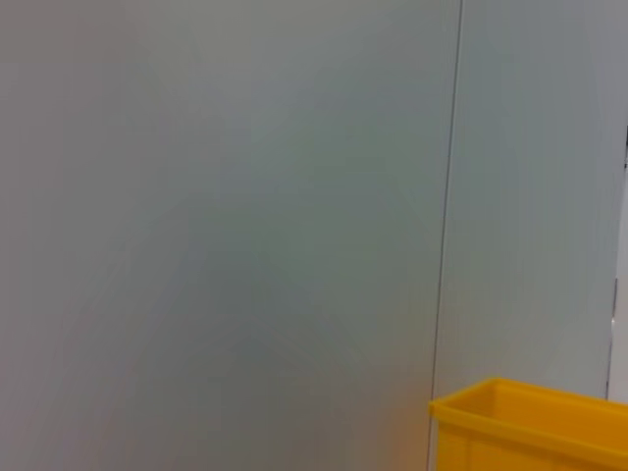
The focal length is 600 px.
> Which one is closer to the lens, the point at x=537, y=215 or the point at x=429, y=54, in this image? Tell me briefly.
The point at x=429, y=54, by the look of it.
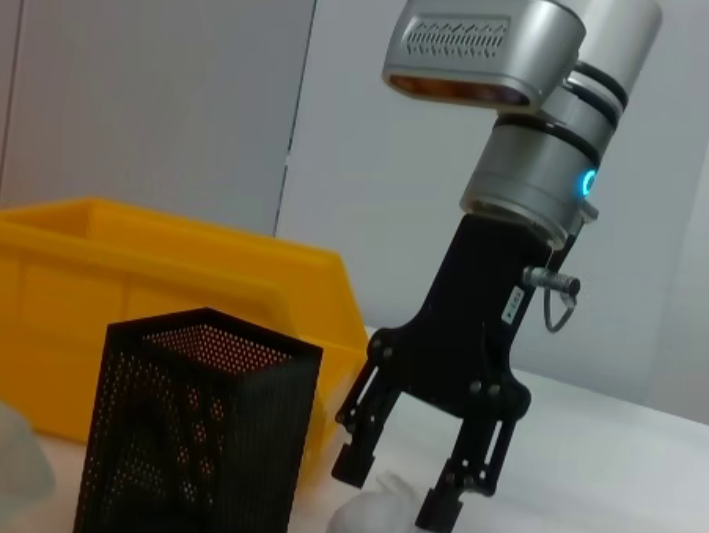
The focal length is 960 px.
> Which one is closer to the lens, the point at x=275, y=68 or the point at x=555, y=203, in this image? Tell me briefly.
The point at x=555, y=203, by the look of it.
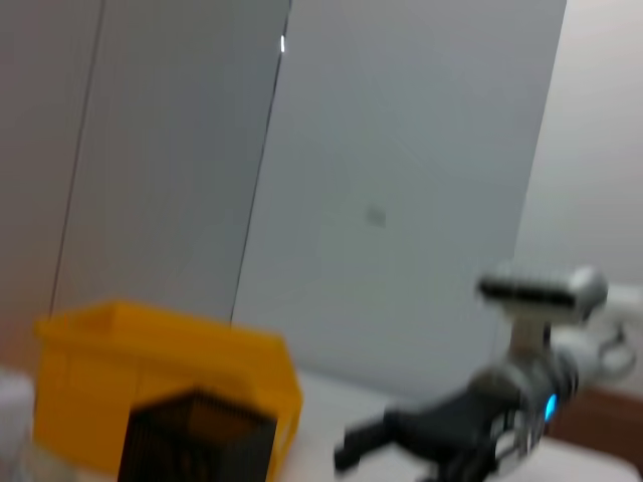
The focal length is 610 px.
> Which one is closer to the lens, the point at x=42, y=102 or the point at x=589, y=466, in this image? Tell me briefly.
The point at x=42, y=102, by the look of it.
